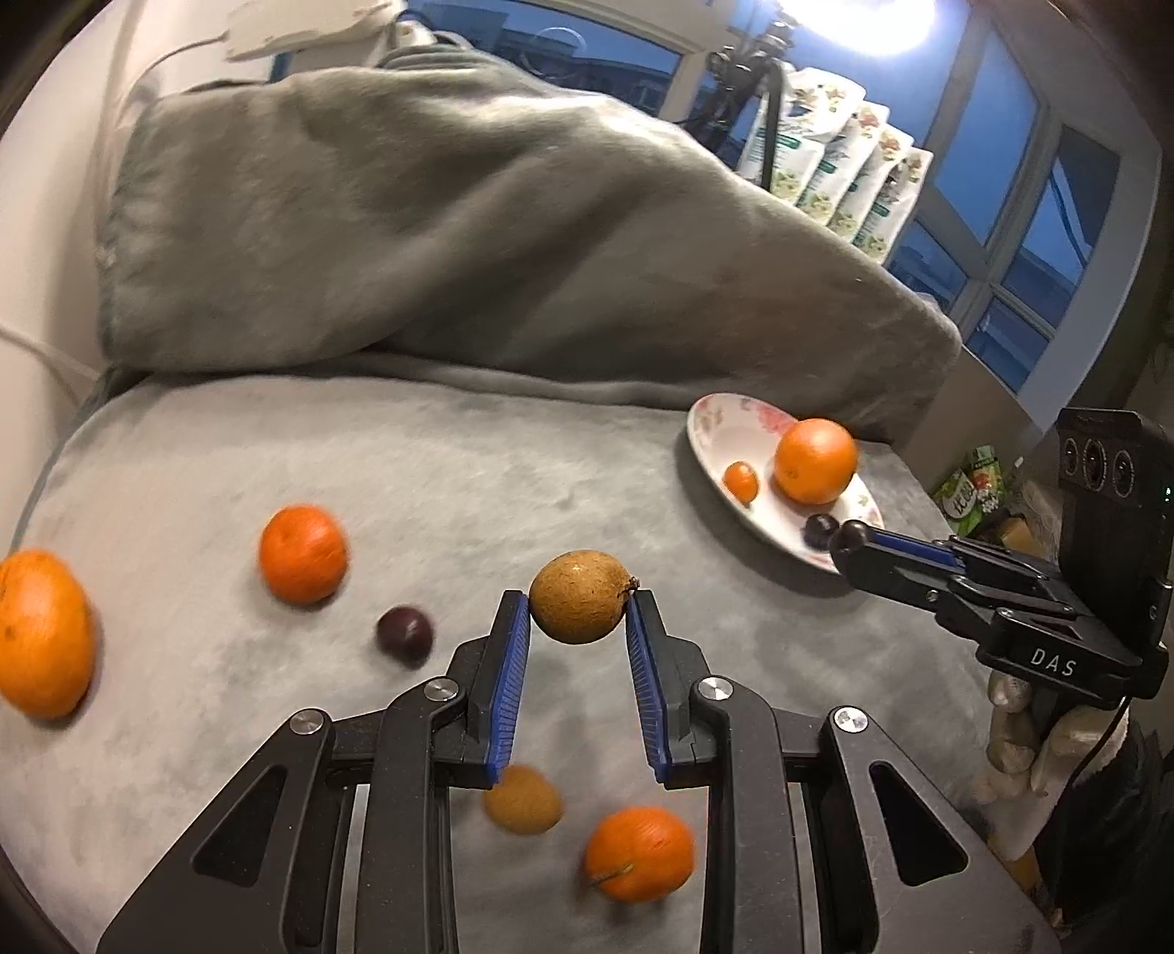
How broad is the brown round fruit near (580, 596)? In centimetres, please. 2.9 cm
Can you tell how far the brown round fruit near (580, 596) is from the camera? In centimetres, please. 11.5 cm
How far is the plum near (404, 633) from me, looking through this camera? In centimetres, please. 15.4 cm
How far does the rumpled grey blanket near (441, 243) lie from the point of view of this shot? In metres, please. 0.215 m
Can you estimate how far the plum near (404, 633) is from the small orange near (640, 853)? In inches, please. 4.5 in
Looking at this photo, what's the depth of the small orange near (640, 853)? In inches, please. 4.2 in
